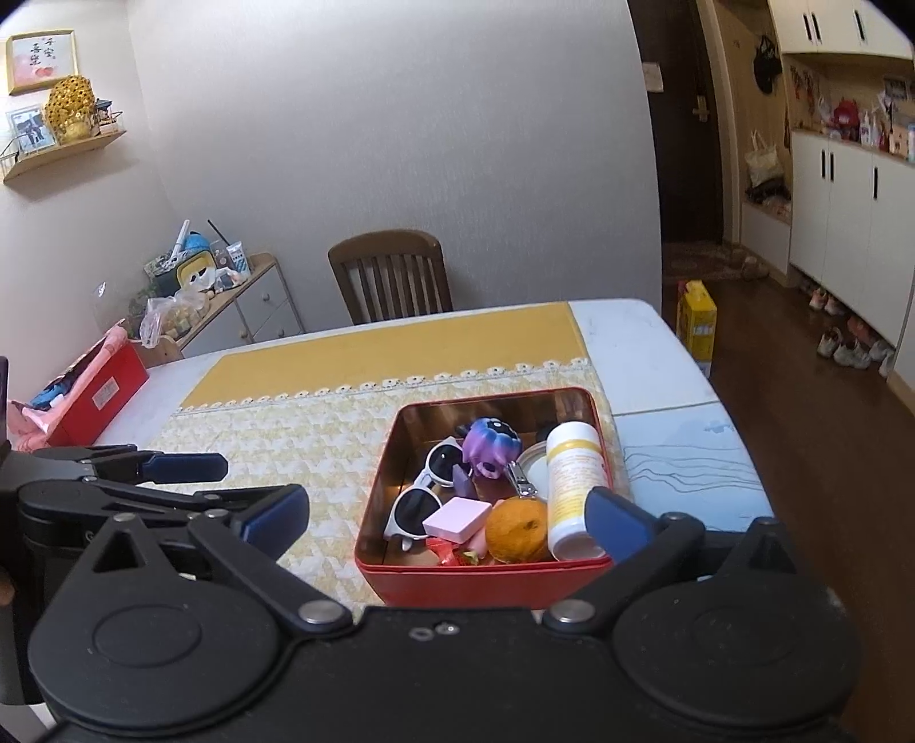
the on-screen vertical direction for getting the red box near (x=411, y=579) to the purple toy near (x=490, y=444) is up
Shifting the pink block near (x=458, y=519) onto where the purple toy near (x=490, y=444) is means going, along the camera's axes, 3 cm to the right, 5 cm up and 4 cm forward.
